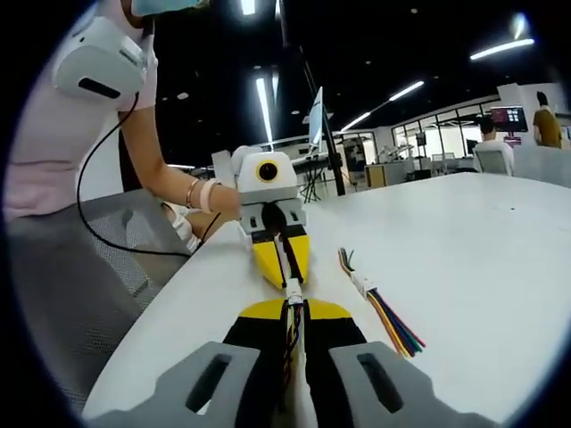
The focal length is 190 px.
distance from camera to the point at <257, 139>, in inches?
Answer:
That's 211.2 in.
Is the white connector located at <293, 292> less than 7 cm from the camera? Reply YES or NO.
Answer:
NO
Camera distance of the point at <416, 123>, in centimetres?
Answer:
I'd say 459.9 cm.
